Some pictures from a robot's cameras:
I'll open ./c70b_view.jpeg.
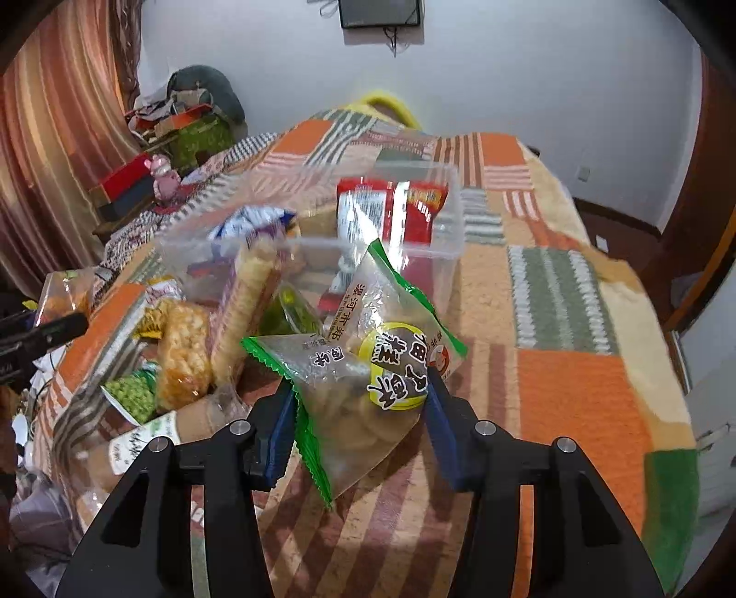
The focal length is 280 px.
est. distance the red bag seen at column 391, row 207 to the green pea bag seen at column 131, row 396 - 238mm
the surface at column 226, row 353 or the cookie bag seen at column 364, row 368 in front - the cookie bag seen at column 364, row 368
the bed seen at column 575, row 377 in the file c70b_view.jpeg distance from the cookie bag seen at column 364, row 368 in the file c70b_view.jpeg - 155mm
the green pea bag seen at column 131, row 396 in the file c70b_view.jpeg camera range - 143mm
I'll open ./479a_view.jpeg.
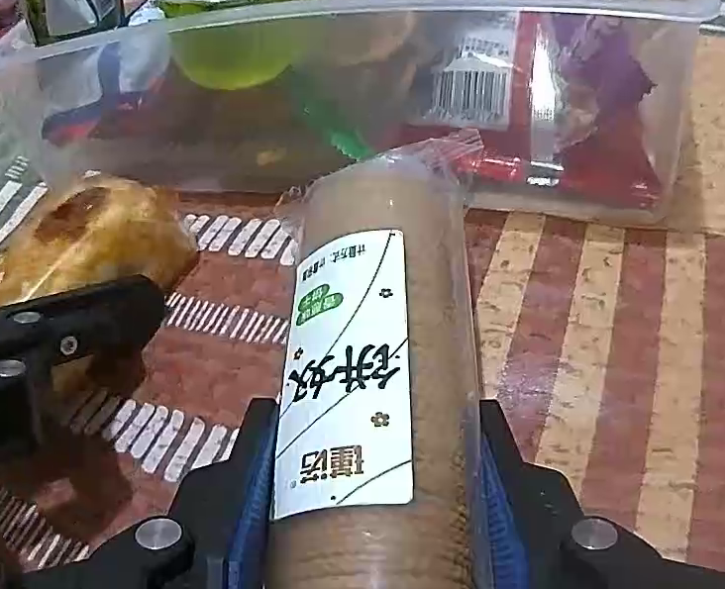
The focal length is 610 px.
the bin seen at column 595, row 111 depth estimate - 142mm
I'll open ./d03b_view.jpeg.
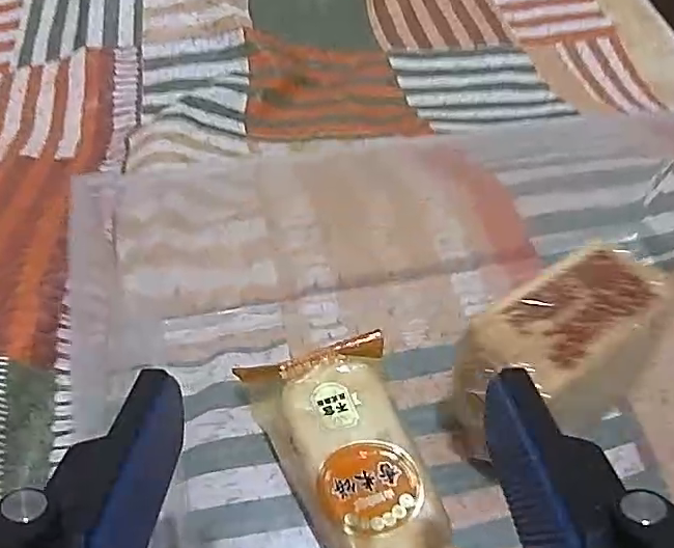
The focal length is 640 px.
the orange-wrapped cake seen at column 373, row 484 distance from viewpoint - 184mm
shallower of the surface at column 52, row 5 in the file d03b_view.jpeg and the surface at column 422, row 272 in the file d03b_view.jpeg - the surface at column 422, row 272 in the file d03b_view.jpeg
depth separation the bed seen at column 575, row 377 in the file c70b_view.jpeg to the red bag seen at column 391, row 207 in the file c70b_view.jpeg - 59mm
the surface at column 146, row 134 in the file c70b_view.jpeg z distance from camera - 1141mm
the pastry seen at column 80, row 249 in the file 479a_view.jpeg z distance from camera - 160mm
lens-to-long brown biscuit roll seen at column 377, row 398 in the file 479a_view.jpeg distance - 101mm
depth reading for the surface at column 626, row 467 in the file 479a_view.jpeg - 117mm
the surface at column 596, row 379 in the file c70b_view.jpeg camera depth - 145mm
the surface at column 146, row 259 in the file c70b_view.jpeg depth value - 374mm
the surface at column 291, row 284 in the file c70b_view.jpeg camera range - 206mm
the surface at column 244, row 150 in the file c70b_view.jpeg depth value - 960mm
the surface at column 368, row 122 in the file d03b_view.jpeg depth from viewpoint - 414mm
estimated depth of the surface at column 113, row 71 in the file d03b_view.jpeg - 414mm
